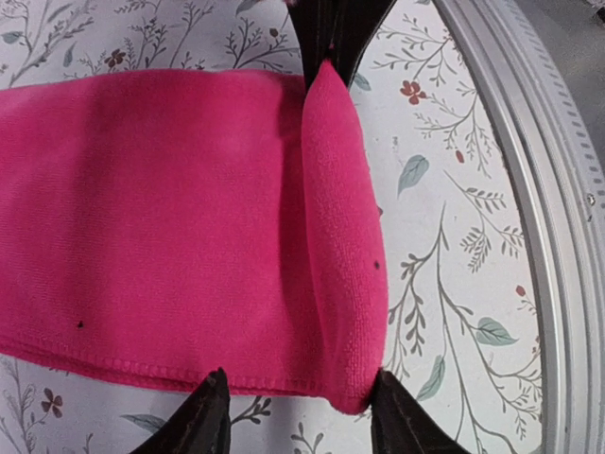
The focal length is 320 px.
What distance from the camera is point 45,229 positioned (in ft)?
0.369

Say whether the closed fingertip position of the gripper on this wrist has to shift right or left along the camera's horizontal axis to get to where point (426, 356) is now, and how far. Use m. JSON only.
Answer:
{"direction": "right", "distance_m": 0.061}

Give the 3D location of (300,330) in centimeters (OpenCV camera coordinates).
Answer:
(0.0, 4.2, 12.1)

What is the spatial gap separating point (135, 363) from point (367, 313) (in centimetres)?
8.9

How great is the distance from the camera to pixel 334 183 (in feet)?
0.362

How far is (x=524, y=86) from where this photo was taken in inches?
8.13

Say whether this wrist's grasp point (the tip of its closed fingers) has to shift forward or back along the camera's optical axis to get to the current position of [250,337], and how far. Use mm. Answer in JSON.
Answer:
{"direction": "forward", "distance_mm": 24}

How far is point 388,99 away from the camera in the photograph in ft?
0.575

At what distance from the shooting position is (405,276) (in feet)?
0.483

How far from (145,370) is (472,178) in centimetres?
19.2

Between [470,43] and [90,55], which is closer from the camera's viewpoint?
[90,55]

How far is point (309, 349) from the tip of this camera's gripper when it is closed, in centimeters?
2.6

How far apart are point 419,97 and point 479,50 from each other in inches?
3.92

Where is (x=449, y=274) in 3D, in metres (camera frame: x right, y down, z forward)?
(0.076, 0.027, 0.151)

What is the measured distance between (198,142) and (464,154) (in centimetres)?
14.8

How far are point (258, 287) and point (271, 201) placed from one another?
0.035 m

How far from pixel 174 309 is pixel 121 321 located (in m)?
0.023

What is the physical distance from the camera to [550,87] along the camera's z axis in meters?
0.215

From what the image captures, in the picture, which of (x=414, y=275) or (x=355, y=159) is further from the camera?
(x=414, y=275)

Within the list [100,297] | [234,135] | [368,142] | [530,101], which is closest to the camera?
[100,297]

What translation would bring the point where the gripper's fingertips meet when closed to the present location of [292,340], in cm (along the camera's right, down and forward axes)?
(-0.3, -0.6, 2.6)

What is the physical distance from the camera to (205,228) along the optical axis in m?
0.125

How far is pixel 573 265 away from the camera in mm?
167

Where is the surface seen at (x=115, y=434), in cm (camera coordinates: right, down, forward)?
(-8.3, 9.5, 10.7)

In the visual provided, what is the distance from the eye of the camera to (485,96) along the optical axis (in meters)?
0.193

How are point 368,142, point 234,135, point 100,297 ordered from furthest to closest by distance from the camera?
point 368,142, point 234,135, point 100,297

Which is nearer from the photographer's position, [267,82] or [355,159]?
[355,159]
